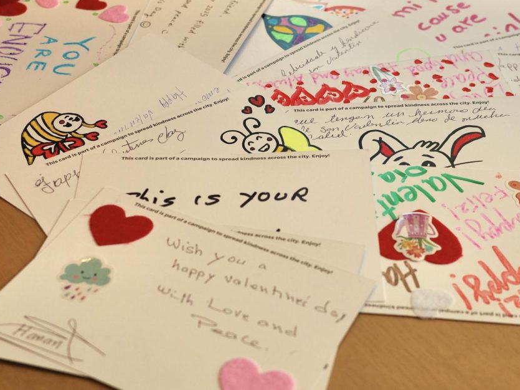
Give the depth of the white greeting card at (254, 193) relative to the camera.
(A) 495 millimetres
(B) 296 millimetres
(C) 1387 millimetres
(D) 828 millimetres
(A) 495 millimetres
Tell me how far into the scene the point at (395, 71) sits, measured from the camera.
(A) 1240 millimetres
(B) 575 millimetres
(B) 575 millimetres
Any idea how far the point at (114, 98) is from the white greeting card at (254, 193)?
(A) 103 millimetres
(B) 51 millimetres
(A) 103 millimetres
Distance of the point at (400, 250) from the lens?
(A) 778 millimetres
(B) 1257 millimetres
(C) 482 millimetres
(C) 482 millimetres
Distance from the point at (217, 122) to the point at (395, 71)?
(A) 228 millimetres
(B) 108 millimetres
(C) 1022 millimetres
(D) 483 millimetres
(B) 108 millimetres
